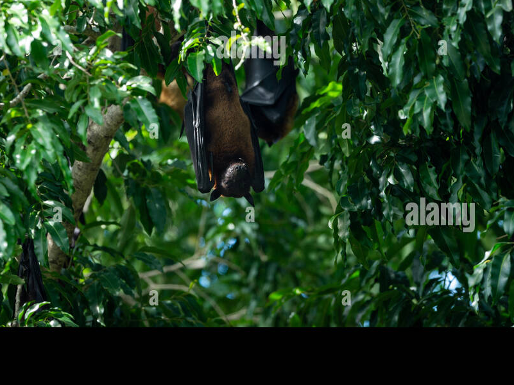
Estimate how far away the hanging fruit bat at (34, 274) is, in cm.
900.0
